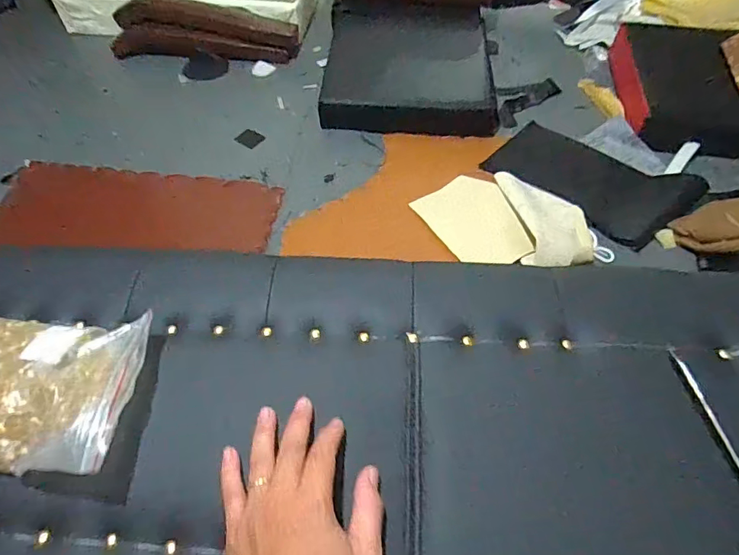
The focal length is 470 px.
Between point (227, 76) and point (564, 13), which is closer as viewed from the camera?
point (227, 76)

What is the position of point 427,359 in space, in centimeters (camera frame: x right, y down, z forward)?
(5.4, 7.7, 43.9)

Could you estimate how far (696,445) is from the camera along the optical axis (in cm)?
42.0

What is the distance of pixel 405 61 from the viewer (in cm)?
141.0

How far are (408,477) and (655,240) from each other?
0.92 m

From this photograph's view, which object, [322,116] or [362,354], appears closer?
[362,354]

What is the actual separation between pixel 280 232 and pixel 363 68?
2.105ft

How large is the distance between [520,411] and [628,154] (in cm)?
100.4

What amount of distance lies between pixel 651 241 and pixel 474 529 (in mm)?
897

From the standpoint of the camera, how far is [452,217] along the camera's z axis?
3.561 ft

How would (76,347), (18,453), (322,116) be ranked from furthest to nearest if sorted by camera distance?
(322,116), (76,347), (18,453)

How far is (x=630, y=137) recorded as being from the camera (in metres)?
1.21

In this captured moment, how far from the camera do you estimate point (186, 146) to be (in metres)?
1.29

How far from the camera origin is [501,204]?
1074mm

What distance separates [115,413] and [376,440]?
211mm

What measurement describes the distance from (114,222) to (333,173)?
1.706 feet

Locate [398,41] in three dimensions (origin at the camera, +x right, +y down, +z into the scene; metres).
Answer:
(0.087, -0.719, 1.468)

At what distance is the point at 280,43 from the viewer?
5.055 feet

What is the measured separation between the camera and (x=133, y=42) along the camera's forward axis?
1.58m

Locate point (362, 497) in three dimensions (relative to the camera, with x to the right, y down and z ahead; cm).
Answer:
(-0.6, 16.3, 34.5)

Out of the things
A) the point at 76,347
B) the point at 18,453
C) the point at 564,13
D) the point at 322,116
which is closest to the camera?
the point at 18,453

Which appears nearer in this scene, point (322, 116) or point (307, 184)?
point (307, 184)

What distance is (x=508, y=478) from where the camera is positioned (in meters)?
0.41
